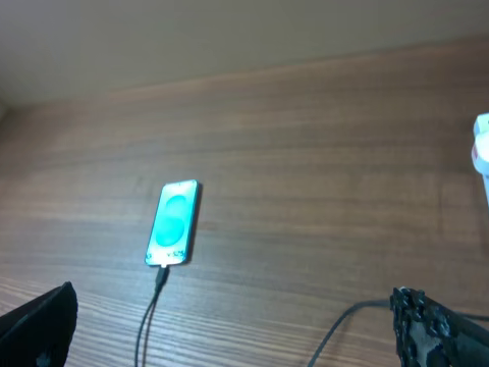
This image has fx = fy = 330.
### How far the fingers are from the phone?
422 millimeters

